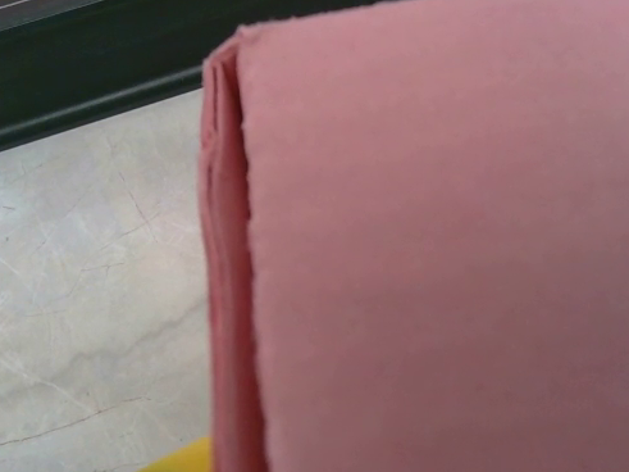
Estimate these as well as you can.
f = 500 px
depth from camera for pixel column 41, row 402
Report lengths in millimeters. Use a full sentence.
From where the picture was taken, pixel column 41, row 402 is about 137 mm away.
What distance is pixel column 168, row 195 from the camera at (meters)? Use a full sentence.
The depth of pixel column 168, row 195 is 0.169 m.
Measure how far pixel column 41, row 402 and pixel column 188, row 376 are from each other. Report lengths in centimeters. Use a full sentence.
Measured point to point, pixel column 41, row 402 and pixel column 188, row 376 are 4.1 cm apart.
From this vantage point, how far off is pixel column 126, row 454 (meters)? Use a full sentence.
The distance between the lens and pixel column 126, row 454 is 0.125 m.
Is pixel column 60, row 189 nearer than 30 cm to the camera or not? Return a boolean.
True
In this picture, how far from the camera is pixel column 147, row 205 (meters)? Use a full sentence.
Along the camera's viewing axis, pixel column 147, row 205 is 0.168 m out.
